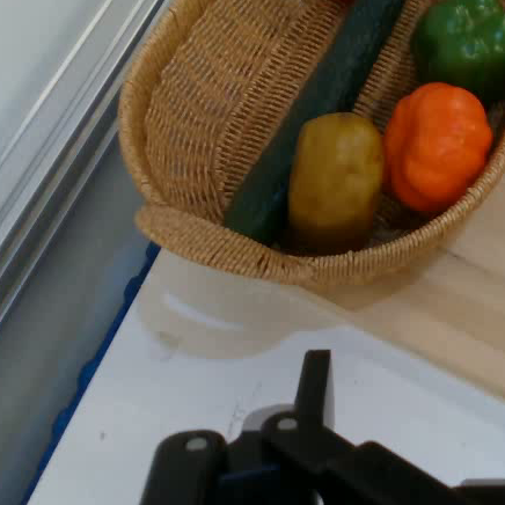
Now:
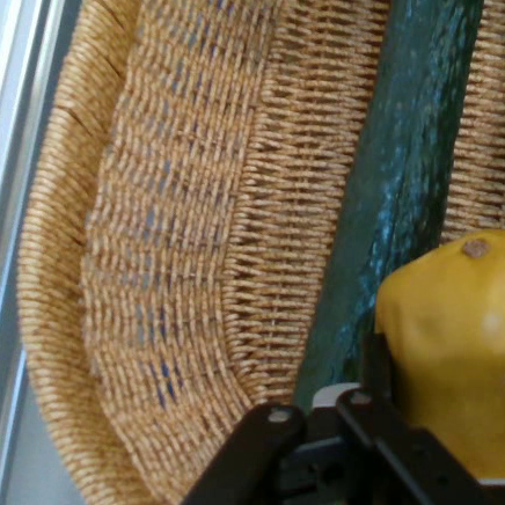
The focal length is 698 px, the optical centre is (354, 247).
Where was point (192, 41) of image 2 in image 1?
[243, 12]
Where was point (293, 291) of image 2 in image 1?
[254, 144]
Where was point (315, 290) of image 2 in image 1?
[265, 147]
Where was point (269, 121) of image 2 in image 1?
[270, 63]
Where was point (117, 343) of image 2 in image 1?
[158, 130]
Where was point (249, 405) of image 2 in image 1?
[213, 189]
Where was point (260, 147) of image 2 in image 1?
[261, 74]
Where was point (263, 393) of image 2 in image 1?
[222, 185]
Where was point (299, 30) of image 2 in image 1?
[301, 25]
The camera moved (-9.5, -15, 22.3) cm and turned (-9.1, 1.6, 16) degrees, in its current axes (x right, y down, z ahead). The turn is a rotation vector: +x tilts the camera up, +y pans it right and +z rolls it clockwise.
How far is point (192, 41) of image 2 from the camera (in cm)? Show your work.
Match in image 1: (243, 12)
Lens distortion: small
Without the rotation = (243, 12) rotated by (9.1, -1.6, -16) degrees = (134, -73)
Parallax in y = -73 − 41 = -114 px
Pixels from centre = -73 − 247 = -320 px
Depth = (focal length × move down − pixels from centre × move ahead) ÷ parallax = (698 × (-15) − (-320) × 22.3) ÷ (-114) = (-10470 − (-7136)) ÷ (-114) = -3334 ÷ (-114) = 29.2 cm
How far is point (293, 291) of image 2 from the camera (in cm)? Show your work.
Match in image 1: (254, 144)
Lens distortion: small
Without the rotation = (254, 144) rotated by (9.1, -1.6, -16) degrees = (189, 64)
Parallax in y = 64 − 291 = -227 px
Pixels from centre = 64 − 247 = -183 px
Depth = (focal length × move down − pixels from centre × move ahead) ÷ parallax = (698 × (-15) − (-183) × 22.3) ÷ (-227) = (-10470 − (-4080.9)) ÷ (-227) = -6389.1 ÷ (-227) = 28.1 cm
